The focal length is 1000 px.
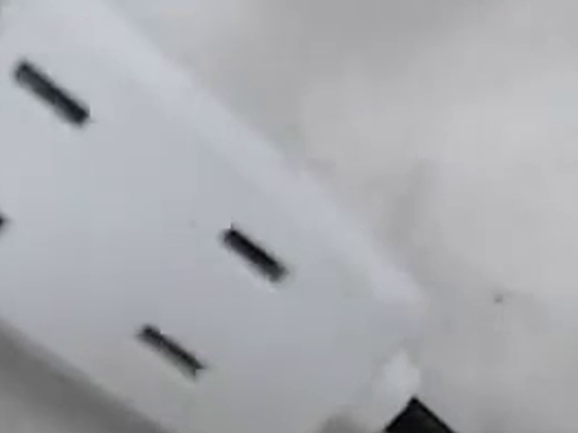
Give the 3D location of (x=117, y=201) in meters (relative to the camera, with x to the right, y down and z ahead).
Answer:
(-0.014, -0.001, 0.081)

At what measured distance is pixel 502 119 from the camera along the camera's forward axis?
9.4cm

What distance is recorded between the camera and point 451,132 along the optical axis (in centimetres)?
9.4

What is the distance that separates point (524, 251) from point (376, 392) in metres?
0.020

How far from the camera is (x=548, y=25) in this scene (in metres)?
0.092

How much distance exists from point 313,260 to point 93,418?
3.2 cm

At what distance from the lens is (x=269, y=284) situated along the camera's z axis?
0.085 metres

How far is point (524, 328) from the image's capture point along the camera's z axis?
100mm

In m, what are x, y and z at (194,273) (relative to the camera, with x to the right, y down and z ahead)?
(-0.008, 0.005, 0.084)

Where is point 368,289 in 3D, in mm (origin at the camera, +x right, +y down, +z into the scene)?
(7, 6, 85)

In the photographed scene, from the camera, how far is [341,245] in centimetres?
8.4

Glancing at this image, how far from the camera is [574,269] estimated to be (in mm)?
99

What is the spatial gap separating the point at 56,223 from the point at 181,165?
11 mm

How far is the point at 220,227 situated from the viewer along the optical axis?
0.083 m

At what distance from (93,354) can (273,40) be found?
32mm

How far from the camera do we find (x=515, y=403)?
0.102m

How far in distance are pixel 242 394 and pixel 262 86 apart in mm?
28
